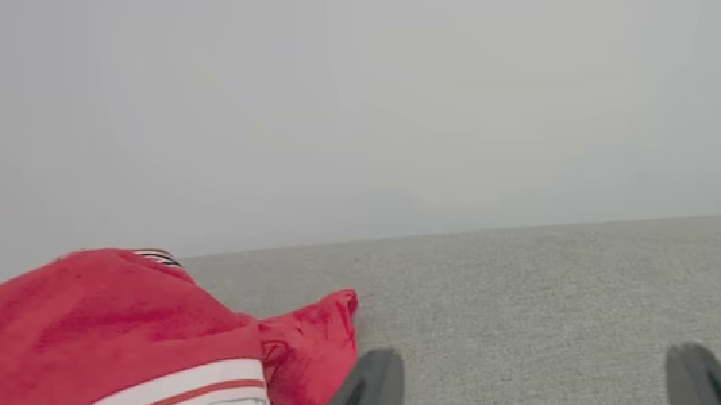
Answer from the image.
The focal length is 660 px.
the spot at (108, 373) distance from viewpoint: 271 millimetres
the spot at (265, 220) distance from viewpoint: 678 millimetres
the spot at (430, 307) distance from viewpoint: 375 millimetres
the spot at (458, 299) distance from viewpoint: 377 millimetres
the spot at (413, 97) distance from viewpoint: 608 millimetres
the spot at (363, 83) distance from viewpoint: 610 millimetres
